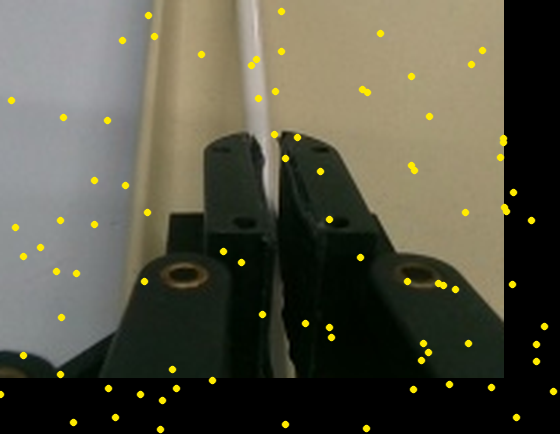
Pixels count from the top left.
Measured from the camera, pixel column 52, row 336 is 0.11 meters away.
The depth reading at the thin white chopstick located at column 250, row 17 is 0.17 meters.
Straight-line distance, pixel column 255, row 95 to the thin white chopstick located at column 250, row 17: 0.03 meters.
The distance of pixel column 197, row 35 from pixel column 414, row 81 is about 0.06 meters.
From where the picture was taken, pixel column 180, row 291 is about 0.07 meters away.
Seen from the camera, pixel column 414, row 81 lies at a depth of 0.17 meters.
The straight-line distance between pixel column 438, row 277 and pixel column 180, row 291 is 0.03 meters.
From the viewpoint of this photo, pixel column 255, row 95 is 0.14 meters away.
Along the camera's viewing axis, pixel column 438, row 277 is 0.07 meters out.
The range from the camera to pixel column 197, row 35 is 0.16 meters.
